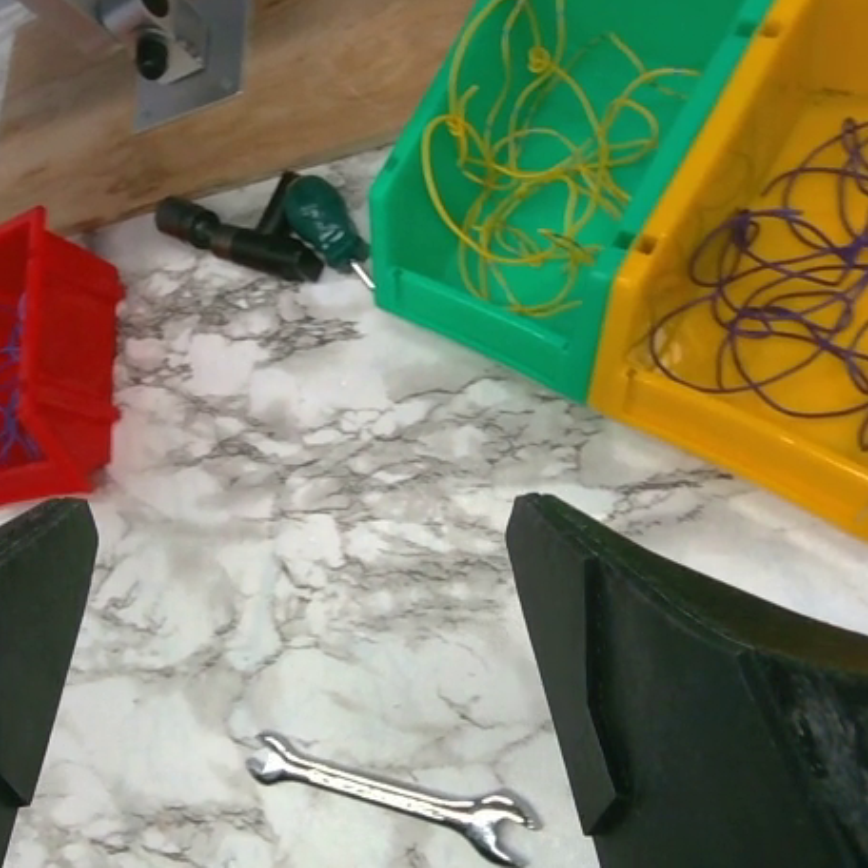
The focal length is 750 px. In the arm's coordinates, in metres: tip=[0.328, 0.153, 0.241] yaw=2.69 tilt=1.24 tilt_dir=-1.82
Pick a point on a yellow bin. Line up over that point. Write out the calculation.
Yellow bin: pixel (752, 387)
Going straight down, the gripper lands at: (571, 589)
Error right in the picture ≈ 0.084 m
Error up in the picture ≈ 0.074 m
Picture right, in the arm's axes = (cos(yaw), sin(yaw)) = (cos(2.69), sin(2.69)) = (-0.900, 0.436)
Picture up, in the arm's axes = (-sin(yaw), cos(yaw)) = (-0.436, -0.900)
Move = error right · picture right + error up · picture up = 0.084 · (-0.900, 0.436) + 0.074 · (-0.436, -0.900) = (-0.108, -0.030) m
New position = tip + move = (0.328, 0.153) + (-0.108, -0.030) = (0.220, 0.123) m
Length of the move = √((-0.108)² + (-0.030)²) = 0.112 m
Lined up to begin with (within 0.02 m)? 0.112 ≥ 0.02, so no
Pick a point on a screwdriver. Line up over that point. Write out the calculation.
Screwdriver: pixel (316, 212)
Going straight down, the gripper lands at: (571, 589)
Error right in the picture ≈ -0.110 m
Error up in the picture ≈ 0.210 m
Picture right, in the arm's axes = (cos(yaw), sin(yaw)) = (cos(2.69), sin(2.69)) = (-0.900, 0.436)
Picture up, in the arm's axes = (-sin(yaw), cos(yaw)) = (-0.436, -0.900)
Move = error right · picture right + error up · picture up = -0.110 · (-0.900, 0.436) + 0.210 · (-0.436, -0.900) = (0.007, -0.237) m
New position = tip + move = (0.328, 0.153) + (0.007, -0.237) = (0.335, -0.084) m
Length of the move = √(0.007² + (-0.237)²) = 0.237 m
Lined up to begin with (within 0.02 m)? 0.237 ≥ 0.02, so no
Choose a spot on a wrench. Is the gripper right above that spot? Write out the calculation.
Wrench: pixel (478, 819)
Going straight down, the gripper lands at: (571, 589)
Error right in the picture ≈ -0.052 m
Error up in the picture ≈ -0.097 m
Picture right, in the arm's axes = (cos(yaw), sin(yaw)) = (cos(2.69), sin(2.69)) = (-0.900, 0.436)
Picture up, in the arm's axes = (-sin(yaw), cos(yaw)) = (-0.436, -0.900)
Move = error right · picture right + error up · picture up = -0.052 · (-0.900, 0.436) + (-0.097) · (-0.436, -0.900) = (0.089, 0.065) m
New position = tip + move = (0.328, 0.153) + (0.089, 0.065) = (0.417, 0.218) m
Length of the move = √(0.089² + 0.065²) = 0.110 m
Lined up (within 0.02 m)? 0.110 ≥ 0.02, so no
